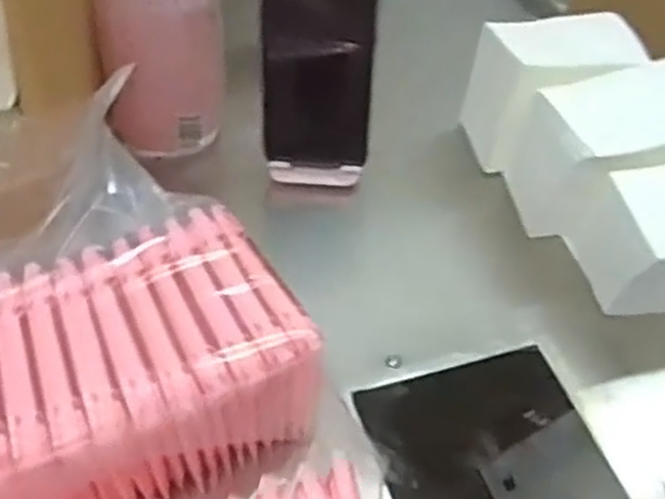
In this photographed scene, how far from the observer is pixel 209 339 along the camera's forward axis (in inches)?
15.42

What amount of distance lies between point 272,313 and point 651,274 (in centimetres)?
22.2

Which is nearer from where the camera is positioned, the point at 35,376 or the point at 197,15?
the point at 35,376

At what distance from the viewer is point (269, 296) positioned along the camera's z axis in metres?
0.414

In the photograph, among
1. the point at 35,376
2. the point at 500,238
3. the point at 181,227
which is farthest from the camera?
the point at 500,238

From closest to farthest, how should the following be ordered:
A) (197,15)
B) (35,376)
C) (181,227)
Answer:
(35,376), (181,227), (197,15)

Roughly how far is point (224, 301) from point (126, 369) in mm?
61

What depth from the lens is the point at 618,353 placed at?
48.7cm

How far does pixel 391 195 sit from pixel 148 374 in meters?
0.277

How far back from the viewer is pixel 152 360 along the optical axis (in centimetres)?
38.2

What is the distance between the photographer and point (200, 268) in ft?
1.383

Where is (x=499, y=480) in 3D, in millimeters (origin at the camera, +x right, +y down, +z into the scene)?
(130, 179, 606)

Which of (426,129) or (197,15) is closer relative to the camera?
(197,15)

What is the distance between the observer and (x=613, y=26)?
562 mm

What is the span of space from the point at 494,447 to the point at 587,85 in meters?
0.288

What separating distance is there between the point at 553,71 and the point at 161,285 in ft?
0.946

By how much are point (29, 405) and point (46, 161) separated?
5.65 inches

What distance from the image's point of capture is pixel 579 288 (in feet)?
1.733

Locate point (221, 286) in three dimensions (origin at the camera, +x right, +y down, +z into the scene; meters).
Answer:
(-0.058, 0.020, 0.415)

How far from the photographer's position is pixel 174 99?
1.849 ft

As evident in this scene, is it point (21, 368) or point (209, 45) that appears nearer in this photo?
point (21, 368)

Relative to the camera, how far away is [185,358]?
1.257ft

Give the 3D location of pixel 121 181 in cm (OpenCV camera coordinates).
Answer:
(-13.0, -4.2, 48.8)
